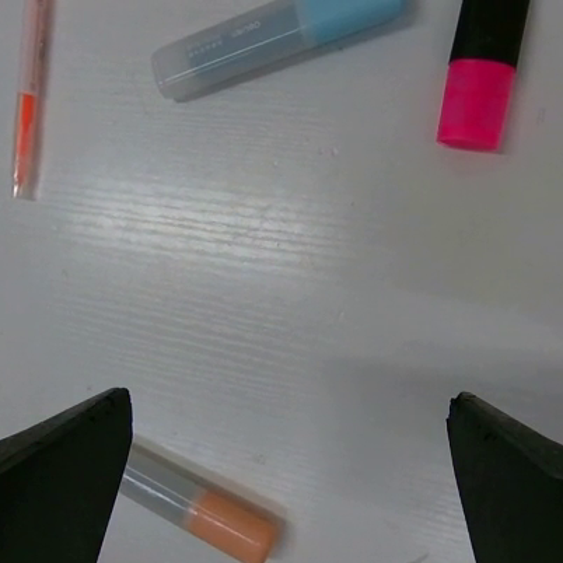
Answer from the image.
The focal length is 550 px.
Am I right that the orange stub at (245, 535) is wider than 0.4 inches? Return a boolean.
true
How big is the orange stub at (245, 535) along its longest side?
1.8 inches
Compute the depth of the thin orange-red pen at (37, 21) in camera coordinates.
10.8 inches
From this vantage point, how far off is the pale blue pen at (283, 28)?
9.3 inches
